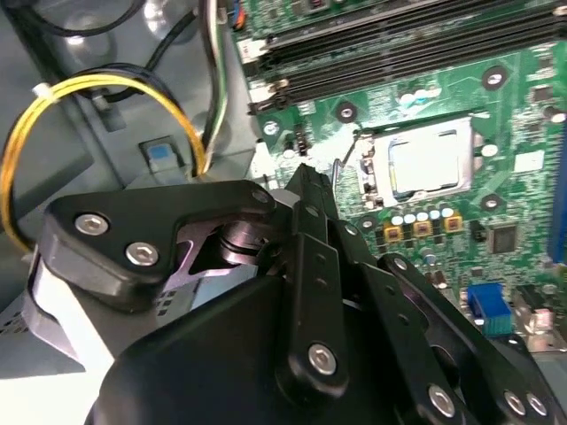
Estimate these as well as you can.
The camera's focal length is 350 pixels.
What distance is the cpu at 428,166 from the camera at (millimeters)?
Roughly 200 mm.
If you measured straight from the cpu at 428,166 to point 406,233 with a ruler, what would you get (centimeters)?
My estimate is 4.9 cm.
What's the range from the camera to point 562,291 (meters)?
Roughly 0.227 m from the viewpoint.
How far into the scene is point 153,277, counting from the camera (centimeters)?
Point 153,277 sits about 7.0 cm away.
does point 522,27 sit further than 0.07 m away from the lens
yep
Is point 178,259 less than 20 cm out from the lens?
yep
